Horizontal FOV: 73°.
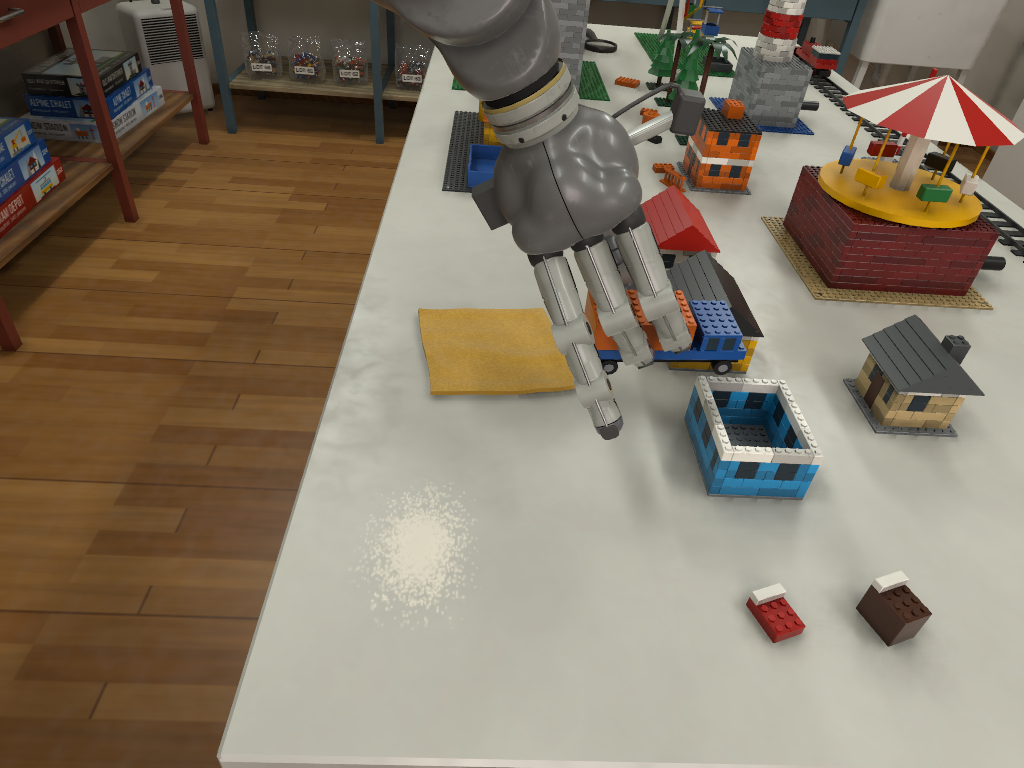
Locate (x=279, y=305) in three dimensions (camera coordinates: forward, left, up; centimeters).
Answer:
(216.8, 72.7, 24.6)

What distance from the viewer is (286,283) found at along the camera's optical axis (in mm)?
2271

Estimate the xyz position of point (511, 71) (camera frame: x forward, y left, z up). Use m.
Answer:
(0.411, 0.000, 0.185)

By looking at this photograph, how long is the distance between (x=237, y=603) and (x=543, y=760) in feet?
3.681

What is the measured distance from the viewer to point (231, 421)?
1.747m

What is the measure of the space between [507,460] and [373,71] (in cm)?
296.6

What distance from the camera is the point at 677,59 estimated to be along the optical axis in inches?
53.62

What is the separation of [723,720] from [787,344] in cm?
44.8

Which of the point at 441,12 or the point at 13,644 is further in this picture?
the point at 13,644

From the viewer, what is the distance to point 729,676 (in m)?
0.447

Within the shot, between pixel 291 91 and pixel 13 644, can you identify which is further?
pixel 291 91

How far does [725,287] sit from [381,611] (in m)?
0.442

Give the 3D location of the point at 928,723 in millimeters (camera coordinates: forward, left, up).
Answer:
(432, -260, -212)

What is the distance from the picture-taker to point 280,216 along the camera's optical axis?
2.639 metres

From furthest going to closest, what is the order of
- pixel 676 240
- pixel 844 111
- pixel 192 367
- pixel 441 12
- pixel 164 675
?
pixel 192 367
pixel 844 111
pixel 164 675
pixel 676 240
pixel 441 12

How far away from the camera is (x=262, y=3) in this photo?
3.435 metres

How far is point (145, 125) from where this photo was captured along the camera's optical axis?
2.670 metres

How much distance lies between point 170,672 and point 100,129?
188.9 cm

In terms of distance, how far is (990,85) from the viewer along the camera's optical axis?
371.8cm

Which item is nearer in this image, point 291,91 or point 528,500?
point 528,500

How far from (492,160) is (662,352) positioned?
2.090 feet

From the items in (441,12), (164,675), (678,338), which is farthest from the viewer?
(164,675)

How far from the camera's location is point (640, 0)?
9.616 ft
